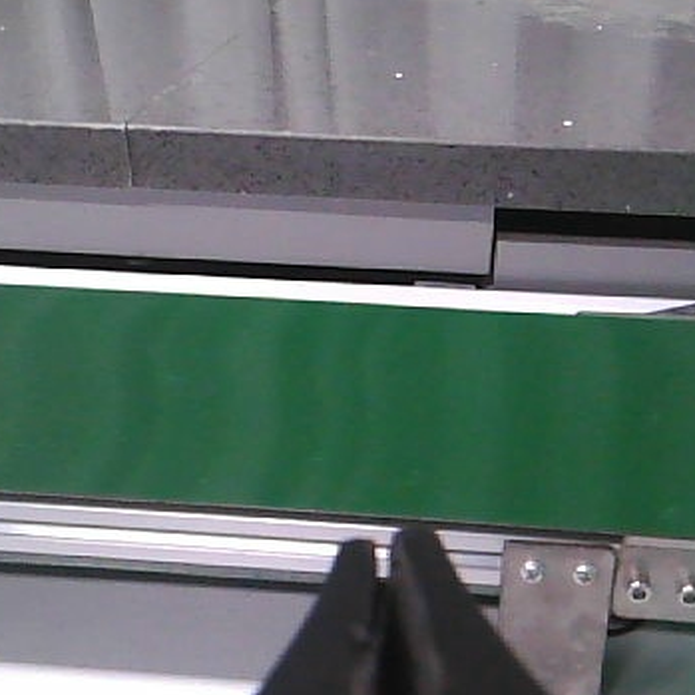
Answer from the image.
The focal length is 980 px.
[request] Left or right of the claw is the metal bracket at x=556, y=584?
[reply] Right.
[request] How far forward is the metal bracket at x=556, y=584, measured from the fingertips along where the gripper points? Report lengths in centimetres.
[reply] Approx. 15.8 centimeters.
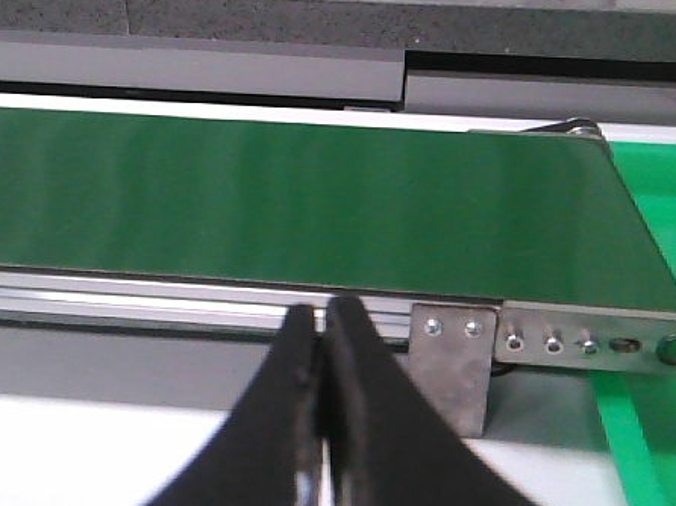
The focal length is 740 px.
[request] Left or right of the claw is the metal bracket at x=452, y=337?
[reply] Right.
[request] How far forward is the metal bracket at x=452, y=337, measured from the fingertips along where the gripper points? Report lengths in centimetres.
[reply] Approx. 15.7 centimeters.
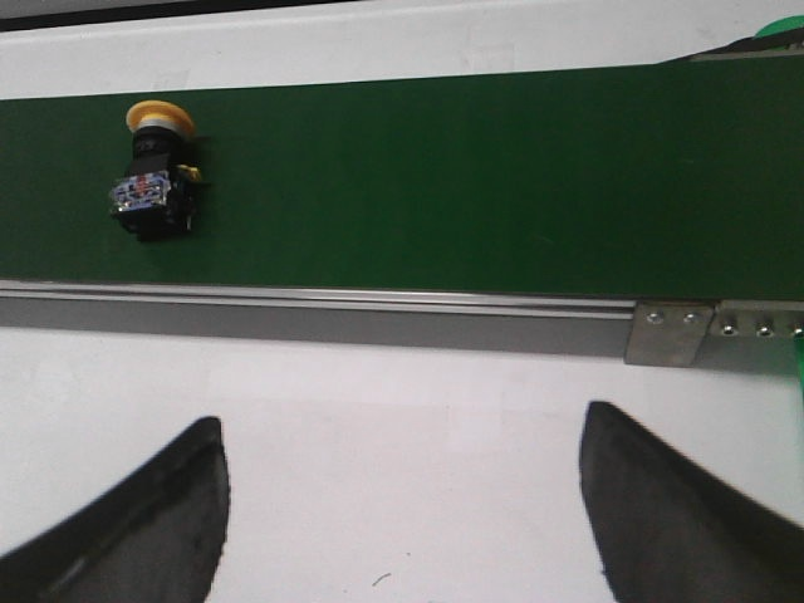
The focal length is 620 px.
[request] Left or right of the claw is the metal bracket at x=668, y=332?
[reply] Right.
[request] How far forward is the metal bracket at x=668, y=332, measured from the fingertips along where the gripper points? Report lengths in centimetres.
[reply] Approx. 18.1 centimeters.
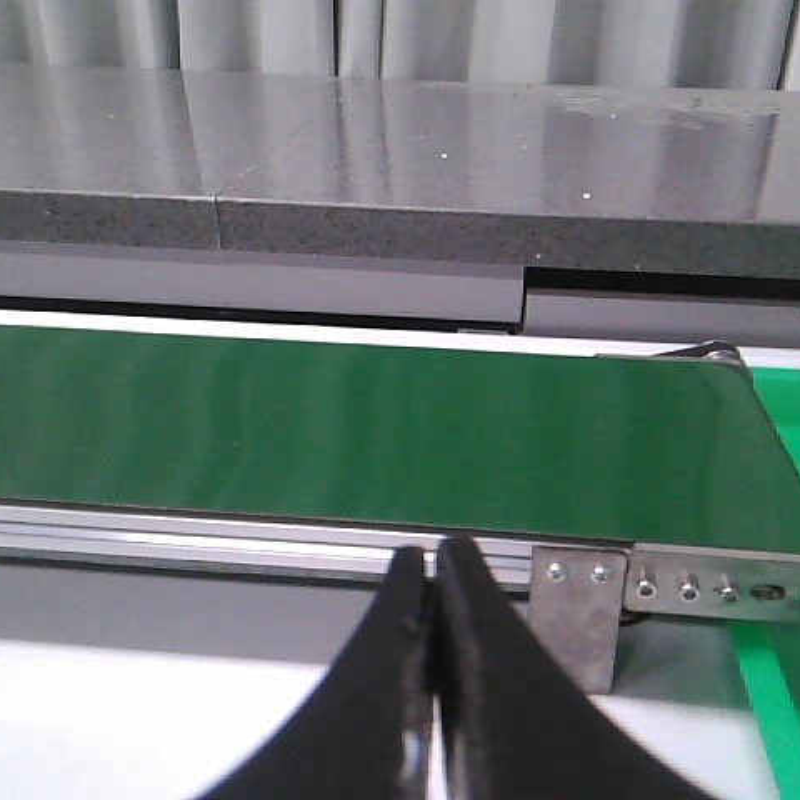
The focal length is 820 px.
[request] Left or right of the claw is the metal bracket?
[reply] Right.
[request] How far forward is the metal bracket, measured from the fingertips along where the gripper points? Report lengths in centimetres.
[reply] Approx. 15.7 centimeters.
